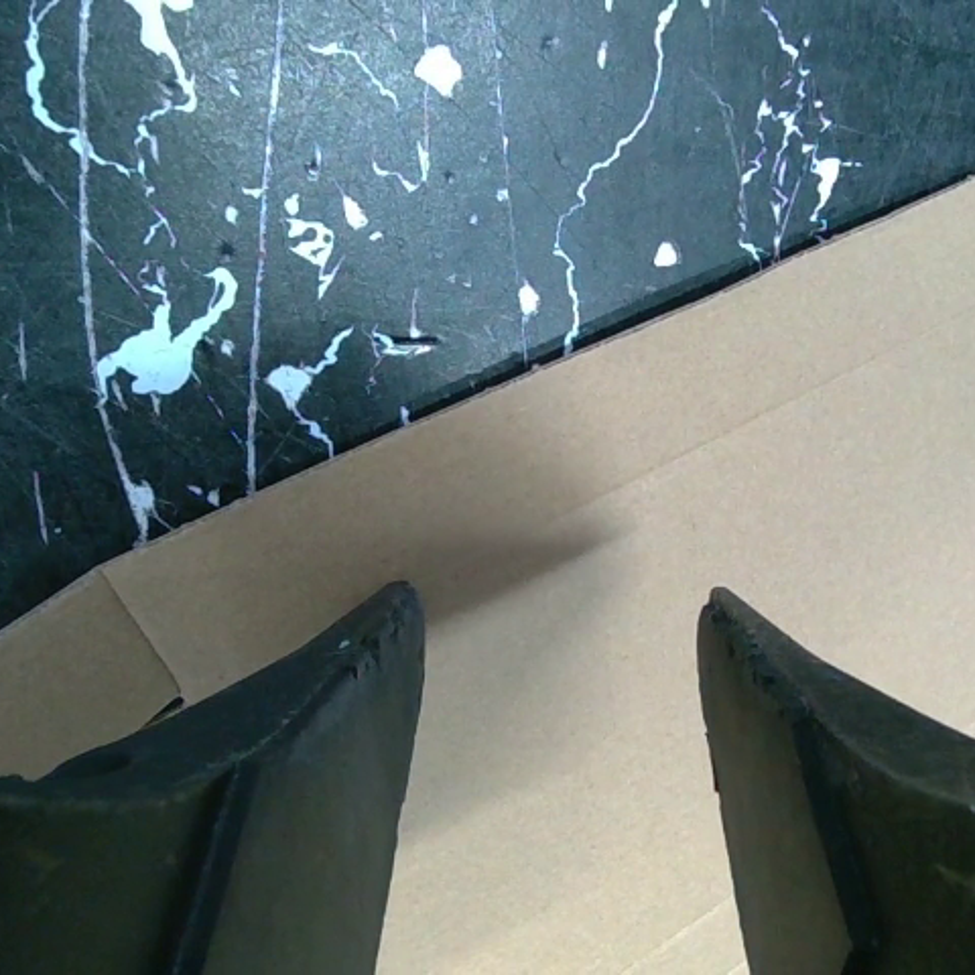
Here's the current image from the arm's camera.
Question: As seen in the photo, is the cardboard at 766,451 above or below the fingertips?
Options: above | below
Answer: above

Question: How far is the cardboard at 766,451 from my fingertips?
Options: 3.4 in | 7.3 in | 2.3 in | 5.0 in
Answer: 2.3 in

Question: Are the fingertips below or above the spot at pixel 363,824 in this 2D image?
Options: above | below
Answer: above

